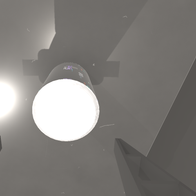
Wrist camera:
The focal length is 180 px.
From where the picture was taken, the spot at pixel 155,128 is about 33.3 centimetres away.
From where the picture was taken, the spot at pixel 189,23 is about 28.2 centimetres away.
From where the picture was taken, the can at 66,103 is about 16.9 centimetres away.
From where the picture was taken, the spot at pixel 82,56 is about 27.6 centimetres away.
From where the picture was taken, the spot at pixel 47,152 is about 32.3 centimetres away.
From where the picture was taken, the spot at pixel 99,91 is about 29.8 centimetres away.
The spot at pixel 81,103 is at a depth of 17.1 centimetres.
